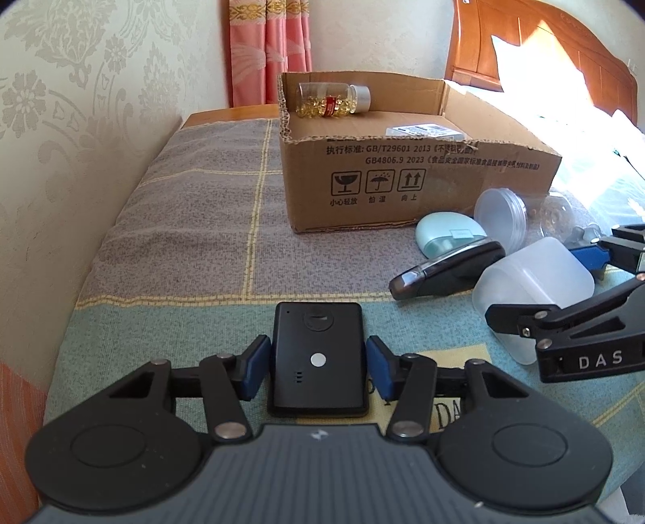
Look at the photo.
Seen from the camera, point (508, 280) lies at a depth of 15.2 cm.
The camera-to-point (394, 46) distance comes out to 108.9 cm.
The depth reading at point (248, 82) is 72.1 cm.
